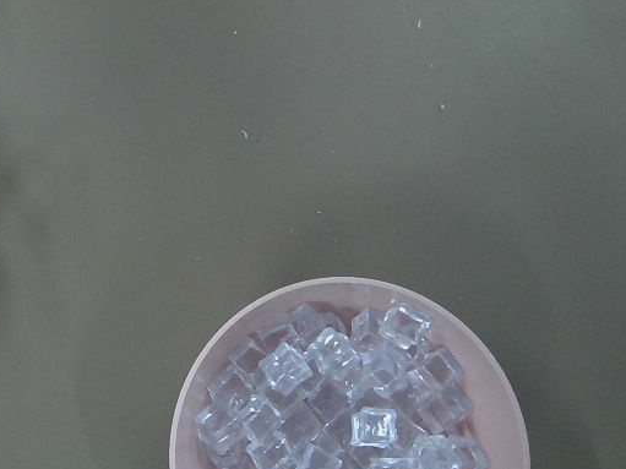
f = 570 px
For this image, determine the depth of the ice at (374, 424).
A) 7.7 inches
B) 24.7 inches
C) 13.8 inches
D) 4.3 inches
C
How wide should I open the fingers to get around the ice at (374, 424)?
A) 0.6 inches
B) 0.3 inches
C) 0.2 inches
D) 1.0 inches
D
